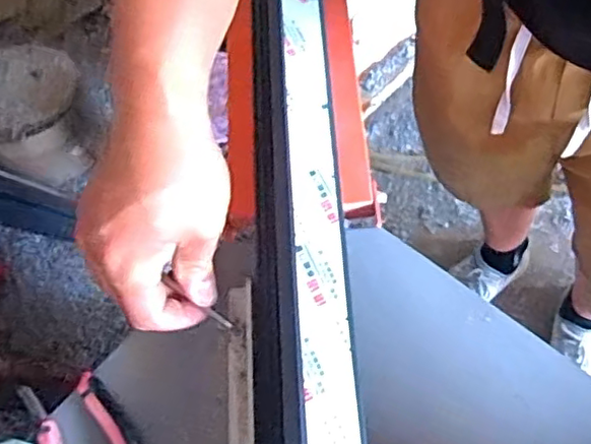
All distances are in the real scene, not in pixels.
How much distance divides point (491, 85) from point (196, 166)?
329 millimetres

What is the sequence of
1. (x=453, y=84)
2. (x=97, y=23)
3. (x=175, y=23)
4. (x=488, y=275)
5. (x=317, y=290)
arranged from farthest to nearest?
(x=97, y=23) → (x=488, y=275) → (x=453, y=84) → (x=317, y=290) → (x=175, y=23)

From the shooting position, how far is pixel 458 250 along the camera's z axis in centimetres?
131.9

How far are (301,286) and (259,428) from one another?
9.6cm

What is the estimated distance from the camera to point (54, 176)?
152.1cm

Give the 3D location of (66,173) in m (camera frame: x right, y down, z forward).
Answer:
(-0.507, -0.117, 1.551)

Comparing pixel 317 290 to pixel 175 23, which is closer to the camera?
pixel 175 23

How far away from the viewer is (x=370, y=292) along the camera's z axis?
1.586 feet

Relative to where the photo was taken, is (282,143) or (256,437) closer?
(256,437)

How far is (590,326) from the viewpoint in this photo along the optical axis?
107.9cm

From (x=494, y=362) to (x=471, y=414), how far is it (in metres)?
0.040

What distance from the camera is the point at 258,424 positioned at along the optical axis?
428 mm

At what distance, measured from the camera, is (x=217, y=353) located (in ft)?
1.552

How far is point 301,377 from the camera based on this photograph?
39.8 cm

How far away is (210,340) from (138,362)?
0.165 feet

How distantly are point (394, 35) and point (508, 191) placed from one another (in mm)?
642

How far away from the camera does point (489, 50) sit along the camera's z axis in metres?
0.448

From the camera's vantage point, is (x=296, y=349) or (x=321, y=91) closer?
(x=296, y=349)

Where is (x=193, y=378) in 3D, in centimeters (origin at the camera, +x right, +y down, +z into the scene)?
(-6.7, 11.0, 46.9)

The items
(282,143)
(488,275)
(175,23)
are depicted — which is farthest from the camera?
(488,275)

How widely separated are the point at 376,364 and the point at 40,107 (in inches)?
46.76

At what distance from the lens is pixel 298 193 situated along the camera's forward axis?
451mm

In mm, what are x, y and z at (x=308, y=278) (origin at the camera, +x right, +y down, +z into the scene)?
(11, 37, 423)
